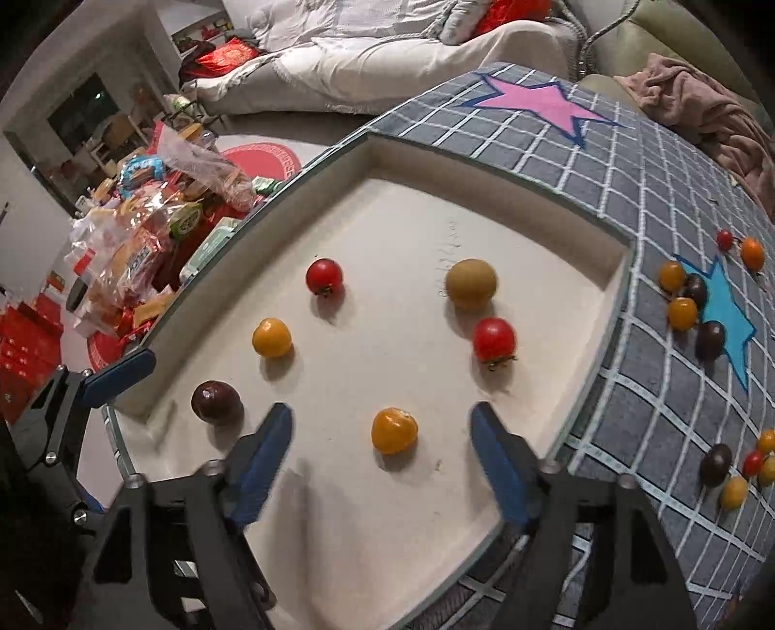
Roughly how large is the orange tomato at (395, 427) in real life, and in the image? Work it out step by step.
Real size: about 2.1 cm
Edge pixels: (375, 448), (409, 414)
Apparent size = sqrt((409 - 375)^2 + (448 - 414)^2) = 48 px
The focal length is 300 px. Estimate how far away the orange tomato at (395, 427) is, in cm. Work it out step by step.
Depth = focal length * real size / apparent size = 300 * 2.1 / 48 = 13.1 cm
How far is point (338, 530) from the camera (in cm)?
11.9
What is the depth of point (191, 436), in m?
0.152
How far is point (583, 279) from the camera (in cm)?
15.0
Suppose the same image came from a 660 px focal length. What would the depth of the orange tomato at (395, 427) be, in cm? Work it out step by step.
Depth = focal length * real size / apparent size = 660 * 2.1 / 48 = 28.9 cm
